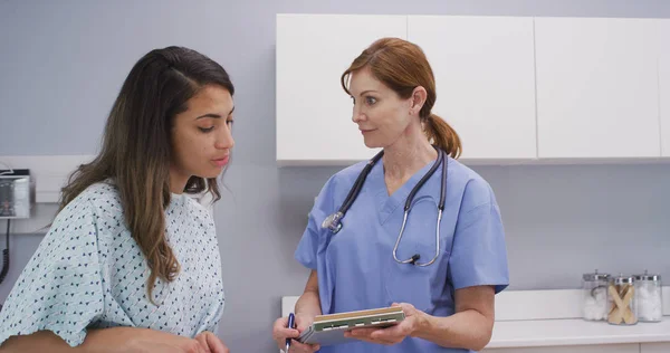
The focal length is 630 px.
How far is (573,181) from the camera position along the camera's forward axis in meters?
2.84

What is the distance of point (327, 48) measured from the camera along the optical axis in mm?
2410

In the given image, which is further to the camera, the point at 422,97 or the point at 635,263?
the point at 635,263

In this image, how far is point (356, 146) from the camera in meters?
2.41

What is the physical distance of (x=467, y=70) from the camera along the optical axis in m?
2.45

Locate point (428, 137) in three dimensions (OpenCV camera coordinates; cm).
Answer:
(25, -10, 167)

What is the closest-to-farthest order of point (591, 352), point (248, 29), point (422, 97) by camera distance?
1. point (422, 97)
2. point (591, 352)
3. point (248, 29)

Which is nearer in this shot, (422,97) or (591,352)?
(422,97)

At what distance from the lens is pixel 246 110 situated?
2.71 m

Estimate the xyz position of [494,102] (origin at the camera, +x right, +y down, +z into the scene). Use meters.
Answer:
(0.62, -0.29, 2.46)

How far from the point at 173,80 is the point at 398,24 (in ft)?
4.75

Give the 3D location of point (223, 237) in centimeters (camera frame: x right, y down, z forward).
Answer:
(-47, 26, 269)

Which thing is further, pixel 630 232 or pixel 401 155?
pixel 630 232

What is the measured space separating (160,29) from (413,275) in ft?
5.88

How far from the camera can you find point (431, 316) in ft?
4.29

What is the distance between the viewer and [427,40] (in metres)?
2.44

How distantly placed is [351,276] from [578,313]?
64.4 inches

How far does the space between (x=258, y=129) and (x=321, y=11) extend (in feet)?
1.92

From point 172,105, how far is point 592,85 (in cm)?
189

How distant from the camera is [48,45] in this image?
2674 mm

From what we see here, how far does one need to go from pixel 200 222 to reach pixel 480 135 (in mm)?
1375

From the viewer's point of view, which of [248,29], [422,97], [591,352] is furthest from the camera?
[248,29]

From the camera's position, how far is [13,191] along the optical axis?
2541 millimetres
